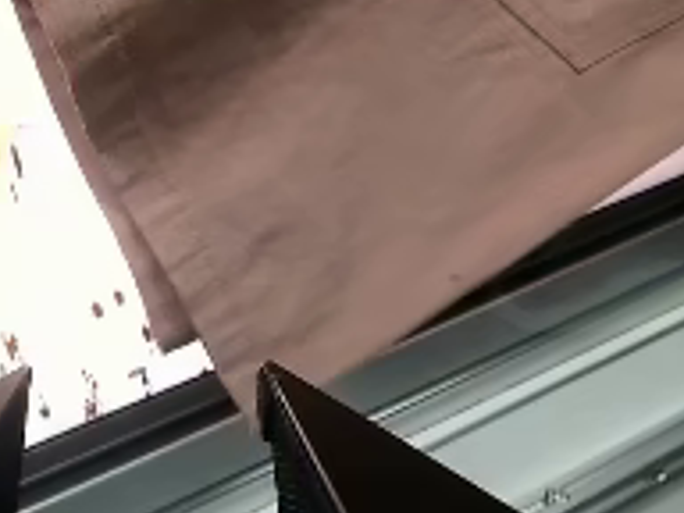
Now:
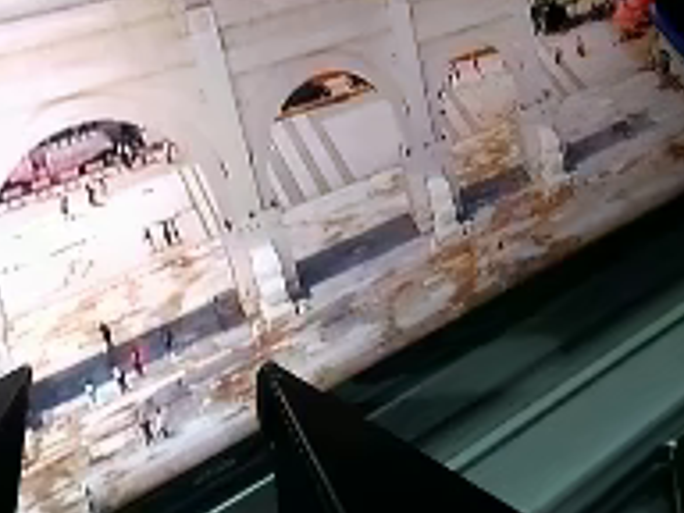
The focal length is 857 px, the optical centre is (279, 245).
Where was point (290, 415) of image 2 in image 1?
on the gripper
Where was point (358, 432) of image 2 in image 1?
on the gripper
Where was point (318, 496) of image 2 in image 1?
on the gripper
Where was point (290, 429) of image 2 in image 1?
on the gripper
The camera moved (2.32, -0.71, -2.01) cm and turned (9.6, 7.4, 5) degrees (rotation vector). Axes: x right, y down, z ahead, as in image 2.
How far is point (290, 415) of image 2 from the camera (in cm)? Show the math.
Match in image 1: it moves with the camera, so can't triangulate
Estimated depth ≈ 13.7 cm
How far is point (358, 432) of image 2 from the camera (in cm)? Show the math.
Match in image 1: it moves with the camera, so can't triangulate
Estimated depth ≈ 13.0 cm
